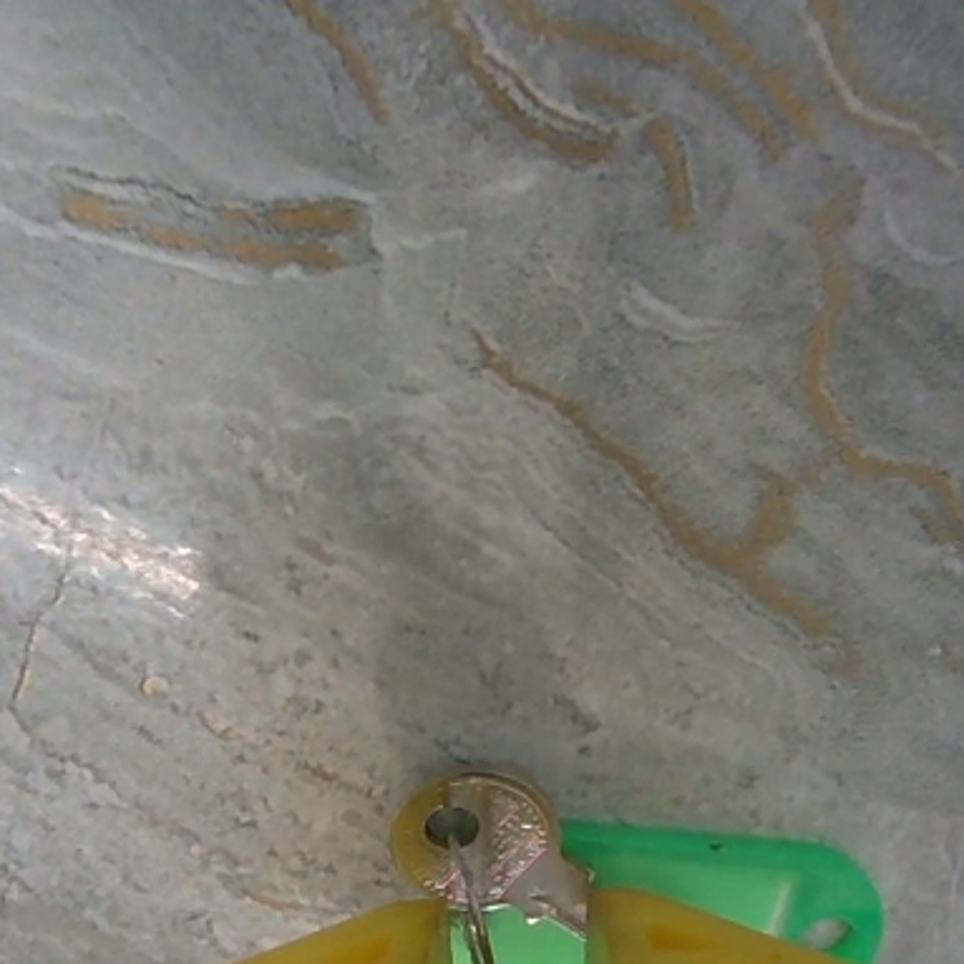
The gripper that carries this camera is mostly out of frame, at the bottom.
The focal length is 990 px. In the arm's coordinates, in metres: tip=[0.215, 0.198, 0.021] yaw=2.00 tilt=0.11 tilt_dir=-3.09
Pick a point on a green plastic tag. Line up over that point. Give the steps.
Green plastic tag: at (773, 884)
Going straight down, the gripper lands at: (520, 903)
Offset right in the image ≈ 0.027 m
Offset up in the image ≈ -0.001 m
Image right, in the arm's axes = (cos(yaw), sin(yaw)) = (cos(2.00), sin(2.00)) = (-0.416, 0.909)
Image up, in the arm's axes = (-sin(yaw), cos(yaw)) = (-0.909, -0.416)
Move = offset right * image right + offset up * image up = 0.027 * (-0.416, 0.909) + (-0.001) * (-0.909, -0.416) = (-0.010, 0.025) m
Target = tip + move = (0.215, 0.198) + (-0.010, 0.025) = (0.205, 0.223) m
Length of the move = sqrt((-0.010)^2 + 0.025^2) = 0.027 m
Lined up to begin with (within 0.02 m)? 0.027 >= 0.02, so no
